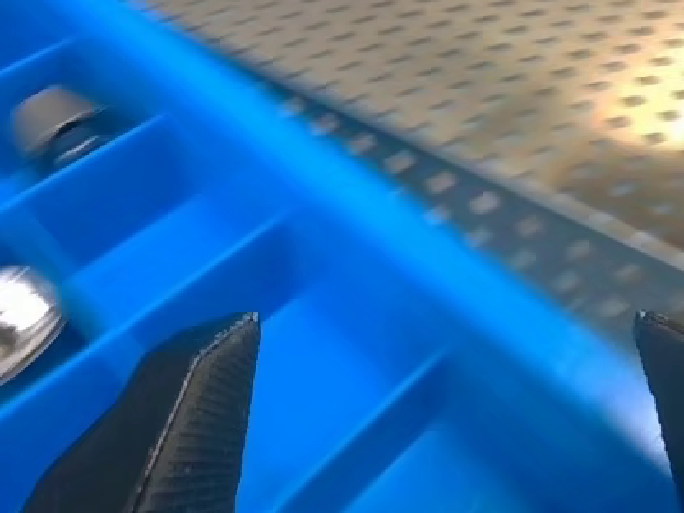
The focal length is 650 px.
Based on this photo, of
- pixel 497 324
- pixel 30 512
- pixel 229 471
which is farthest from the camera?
pixel 497 324

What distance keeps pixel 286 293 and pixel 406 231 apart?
0.05 metres

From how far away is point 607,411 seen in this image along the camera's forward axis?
107mm

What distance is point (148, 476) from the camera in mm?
64

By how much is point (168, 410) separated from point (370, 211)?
0.08 meters

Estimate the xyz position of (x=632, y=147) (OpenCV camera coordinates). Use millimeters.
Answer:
(107, -40, 233)

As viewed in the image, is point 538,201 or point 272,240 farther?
point 538,201

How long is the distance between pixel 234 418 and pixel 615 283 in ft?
0.48

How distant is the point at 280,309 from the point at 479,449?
0.214 feet

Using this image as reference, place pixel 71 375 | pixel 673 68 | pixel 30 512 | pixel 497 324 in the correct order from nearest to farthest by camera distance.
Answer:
pixel 30 512 < pixel 497 324 < pixel 71 375 < pixel 673 68

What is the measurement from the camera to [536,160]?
235 millimetres

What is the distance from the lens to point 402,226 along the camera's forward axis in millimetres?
137

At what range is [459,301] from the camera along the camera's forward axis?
126 millimetres

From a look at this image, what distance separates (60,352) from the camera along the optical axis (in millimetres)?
171

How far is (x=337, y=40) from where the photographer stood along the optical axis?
0.29m

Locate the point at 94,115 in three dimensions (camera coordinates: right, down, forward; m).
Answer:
(-0.075, -0.043, 0.202)

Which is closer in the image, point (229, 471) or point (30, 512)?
point (30, 512)

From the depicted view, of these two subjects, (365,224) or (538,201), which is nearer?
(365,224)

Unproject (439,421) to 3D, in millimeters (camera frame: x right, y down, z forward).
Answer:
(24, 41, 156)

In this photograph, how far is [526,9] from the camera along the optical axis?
0.29 metres

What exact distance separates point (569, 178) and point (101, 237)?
15.7 cm

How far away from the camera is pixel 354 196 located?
142mm

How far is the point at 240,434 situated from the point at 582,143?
0.19 metres
